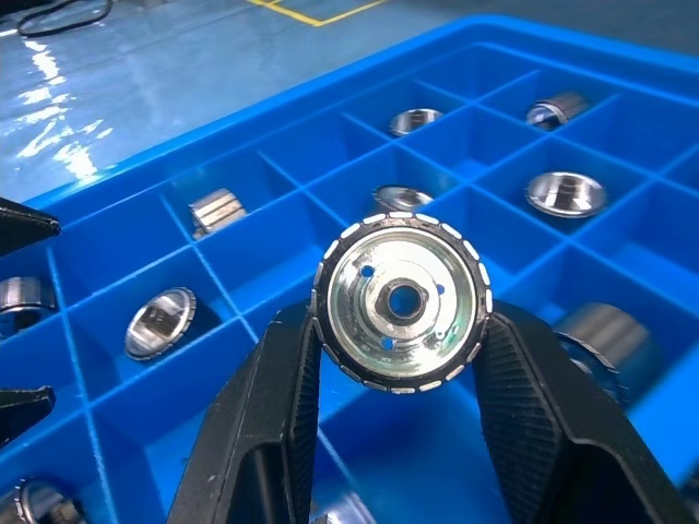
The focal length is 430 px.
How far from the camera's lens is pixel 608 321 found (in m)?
0.145

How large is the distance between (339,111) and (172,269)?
0.421 ft

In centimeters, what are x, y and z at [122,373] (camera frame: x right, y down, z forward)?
(-9.3, 4.8, 18.2)

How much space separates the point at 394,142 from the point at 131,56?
1.562ft

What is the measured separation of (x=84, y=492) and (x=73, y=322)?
0.062 meters

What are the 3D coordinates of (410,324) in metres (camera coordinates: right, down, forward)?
(0.013, 0.013, 0.085)

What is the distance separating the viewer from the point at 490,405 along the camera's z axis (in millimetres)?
80

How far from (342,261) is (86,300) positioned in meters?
0.131

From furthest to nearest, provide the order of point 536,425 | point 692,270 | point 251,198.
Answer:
point 251,198 → point 692,270 → point 536,425

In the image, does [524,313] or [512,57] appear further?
[512,57]

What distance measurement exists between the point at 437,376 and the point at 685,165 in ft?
0.575

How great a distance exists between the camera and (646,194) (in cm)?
17.8

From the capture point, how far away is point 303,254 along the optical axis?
218mm

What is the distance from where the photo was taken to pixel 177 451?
0.160 m

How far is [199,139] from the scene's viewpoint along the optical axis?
0.693 ft

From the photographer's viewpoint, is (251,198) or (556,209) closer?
(556,209)

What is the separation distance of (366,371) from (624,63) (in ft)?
0.717

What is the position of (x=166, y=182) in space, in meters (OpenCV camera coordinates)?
(-0.086, -0.038, 0.211)

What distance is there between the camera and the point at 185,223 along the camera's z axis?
22.2 centimetres

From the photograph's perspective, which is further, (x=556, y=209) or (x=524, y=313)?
(x=556, y=209)

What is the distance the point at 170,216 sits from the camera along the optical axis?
0.719 feet

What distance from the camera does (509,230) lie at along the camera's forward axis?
0.183 metres

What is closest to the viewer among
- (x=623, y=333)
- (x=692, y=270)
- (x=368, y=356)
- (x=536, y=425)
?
(x=536, y=425)
